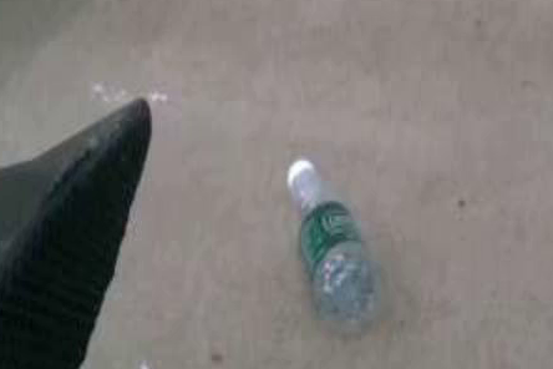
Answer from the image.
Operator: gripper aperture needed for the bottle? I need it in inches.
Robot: Something like 2.1 in.
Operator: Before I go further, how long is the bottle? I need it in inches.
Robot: About 6.5 in.
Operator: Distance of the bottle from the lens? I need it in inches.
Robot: It's 20.1 in away.
